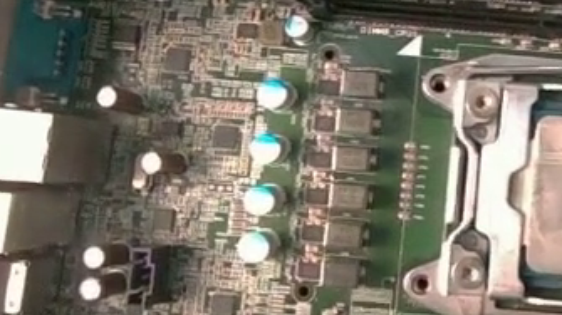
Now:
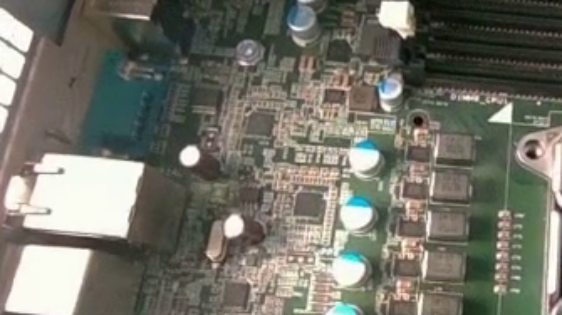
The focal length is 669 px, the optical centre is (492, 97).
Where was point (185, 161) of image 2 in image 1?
[102, 102]
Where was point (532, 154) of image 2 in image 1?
[439, 87]
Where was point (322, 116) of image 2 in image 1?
[237, 51]
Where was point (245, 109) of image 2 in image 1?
[163, 45]
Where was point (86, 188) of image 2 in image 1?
[1, 137]
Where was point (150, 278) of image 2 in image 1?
[86, 204]
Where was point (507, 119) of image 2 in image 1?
[416, 52]
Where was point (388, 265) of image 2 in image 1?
[301, 193]
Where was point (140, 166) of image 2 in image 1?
[48, 117]
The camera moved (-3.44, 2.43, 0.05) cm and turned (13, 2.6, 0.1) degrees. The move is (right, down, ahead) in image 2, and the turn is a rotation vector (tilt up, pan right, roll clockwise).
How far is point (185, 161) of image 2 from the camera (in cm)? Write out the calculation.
In image 1: (102, 102)
Lens distortion: small
Without the rotation = (102, 102) rotated by (-13, -2.6, -0.1) degrees = (48, 260)
Disparity in x = 48 - 185 = -137 px
Pixels from centre = 48 - 492 = -444 px
Depth = (focal length · move right - pixels from centre · move ahead) / disparity = (669 · (-3.44) - (-444) · 0.05) / (-137) = (-2301.36 - (-22.2)) / (-137) = -2279.16 / (-137) = 16.6 cm
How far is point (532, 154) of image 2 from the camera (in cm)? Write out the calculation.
In image 1: (439, 87)
Lens distortion: small
Without the rotation = (439, 87) rotated by (-13, -2.6, -0.1) degrees = (407, 241)
Disparity in x = 407 - 532 = -125 px
Pixels from centre = 407 - 492 = -85 px
Depth = (focal length · move right - pixels from centre · move ahead) / disparity = (669 · (-3.44) - (-85) · 0.05) / (-125) = (-2301.36 - (-4.25)) / (-125) = -2297.11 / (-125) = 18.4 cm
